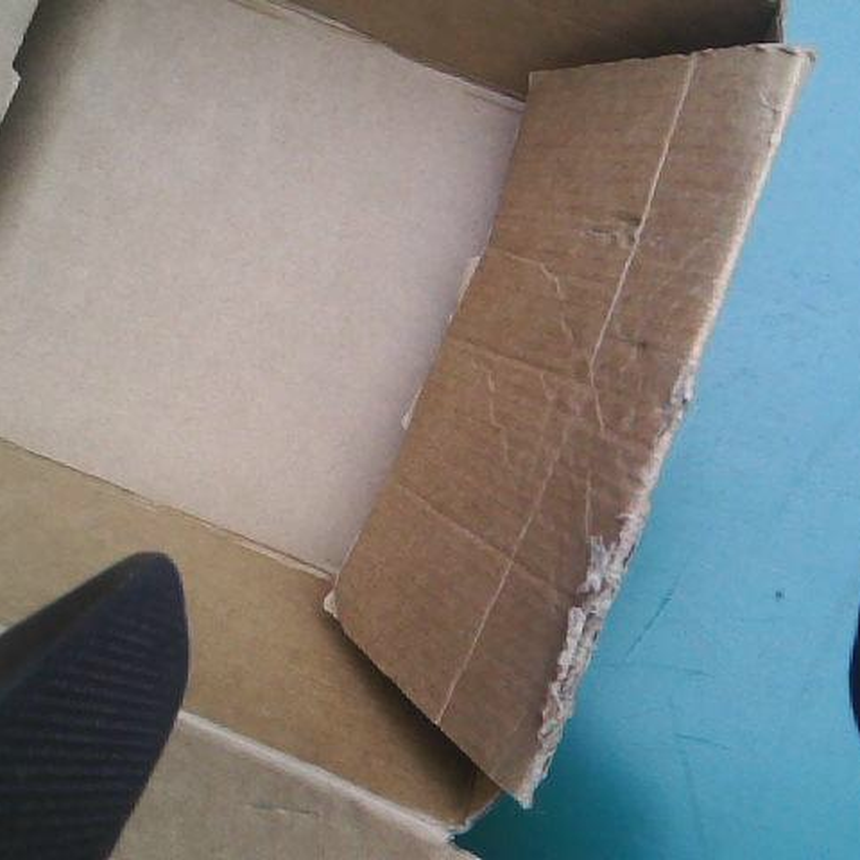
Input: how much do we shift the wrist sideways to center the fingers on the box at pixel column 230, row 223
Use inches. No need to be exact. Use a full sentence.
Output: The left/right gap between the gripper fingers and the box at pixel column 230, row 223 measures 4 in left.
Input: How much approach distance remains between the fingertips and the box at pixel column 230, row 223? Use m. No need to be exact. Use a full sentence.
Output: Ignoring sideways offset, the box at pixel column 230, row 223 is ahead of the fingertips along the approach axis by 0.20 m.
